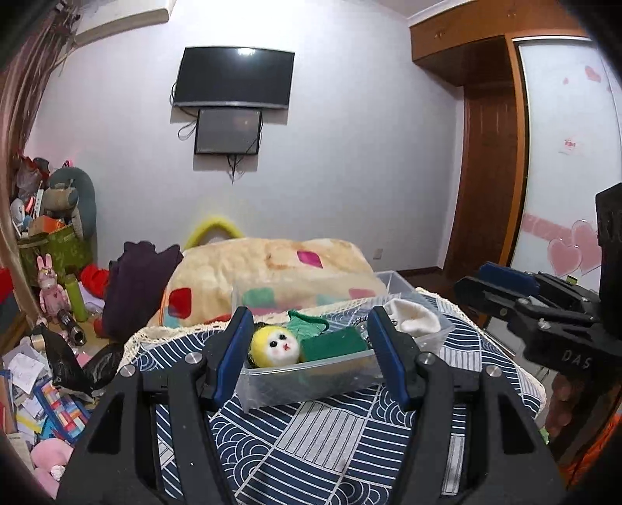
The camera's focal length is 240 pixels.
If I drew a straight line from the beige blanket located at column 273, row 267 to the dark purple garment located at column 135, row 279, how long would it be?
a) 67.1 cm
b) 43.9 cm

b

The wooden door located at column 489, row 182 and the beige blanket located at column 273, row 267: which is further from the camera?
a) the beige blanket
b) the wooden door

b

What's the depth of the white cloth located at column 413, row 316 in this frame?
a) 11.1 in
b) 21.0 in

a

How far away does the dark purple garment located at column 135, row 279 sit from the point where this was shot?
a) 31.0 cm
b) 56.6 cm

b

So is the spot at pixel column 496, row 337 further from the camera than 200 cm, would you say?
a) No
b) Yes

a

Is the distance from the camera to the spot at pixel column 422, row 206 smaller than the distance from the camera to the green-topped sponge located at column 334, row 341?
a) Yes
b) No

b

